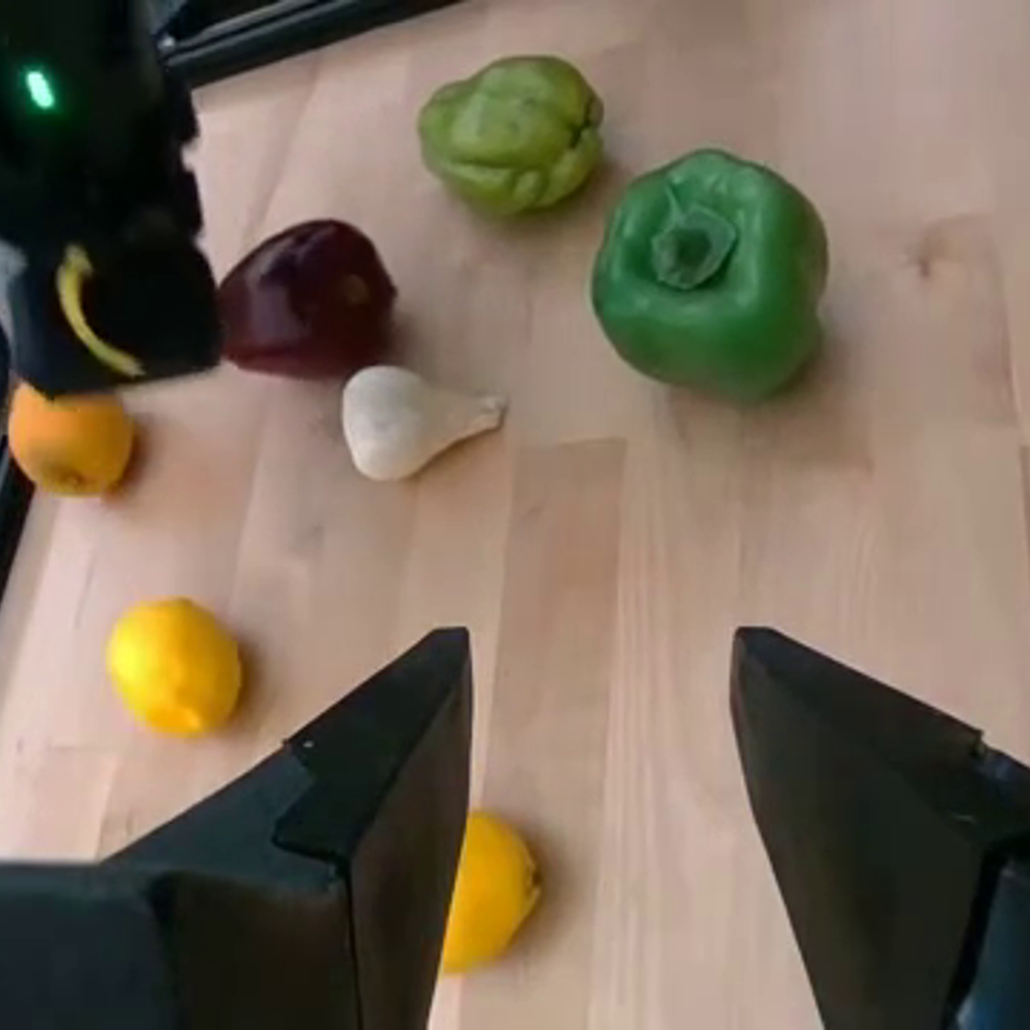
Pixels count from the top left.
gripper aperture needed for the lemon @ (173,653)? Roughly 5 cm
Give an estimate of the distance between the lemon @ (173,653) and the garlic bulb @ (407,419). Roughly 14 cm
